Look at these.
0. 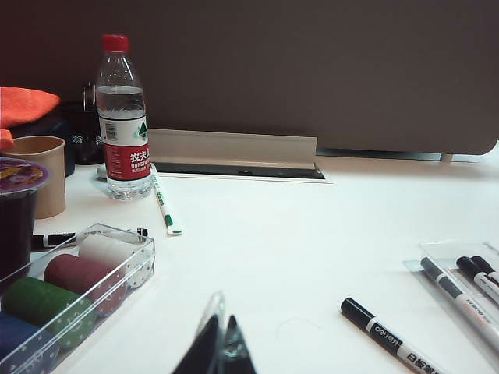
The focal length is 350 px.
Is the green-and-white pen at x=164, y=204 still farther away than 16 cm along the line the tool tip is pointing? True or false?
true

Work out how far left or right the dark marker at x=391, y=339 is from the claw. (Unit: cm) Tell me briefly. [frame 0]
Approximately 12.3 cm to the right.

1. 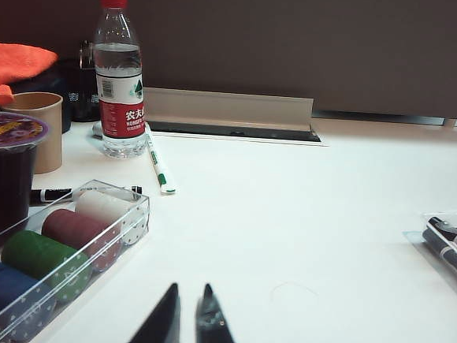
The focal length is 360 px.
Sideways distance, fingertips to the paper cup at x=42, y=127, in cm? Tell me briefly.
Probably 16.5 cm to the left.

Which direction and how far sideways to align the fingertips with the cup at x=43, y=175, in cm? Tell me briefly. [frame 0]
18.8 cm to the left, roughly.

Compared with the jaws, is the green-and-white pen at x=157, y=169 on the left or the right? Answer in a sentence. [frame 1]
That's left.

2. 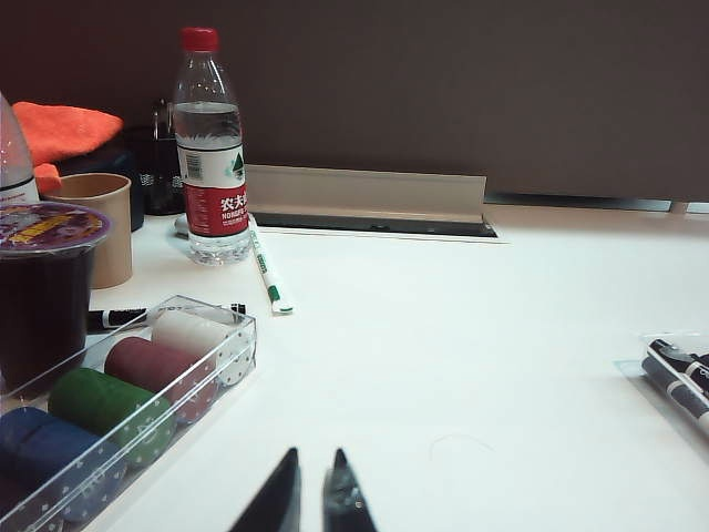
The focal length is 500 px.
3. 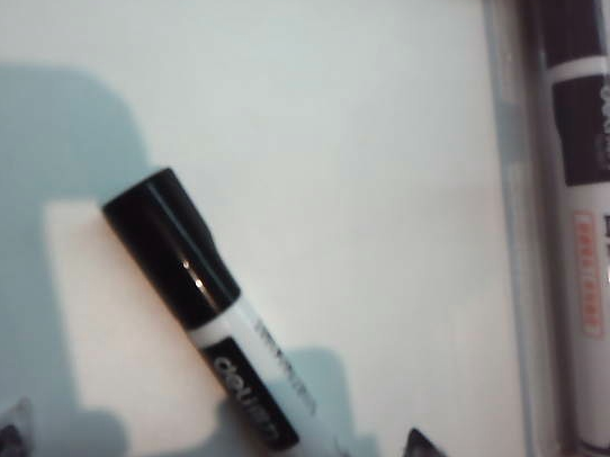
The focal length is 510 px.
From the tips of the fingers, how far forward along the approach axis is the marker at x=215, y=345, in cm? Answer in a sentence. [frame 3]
I'd say 1.8 cm.

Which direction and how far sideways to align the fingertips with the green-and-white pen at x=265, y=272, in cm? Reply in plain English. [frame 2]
Roughly 9.6 cm to the left for the green-and-white pen at x=265, y=272.

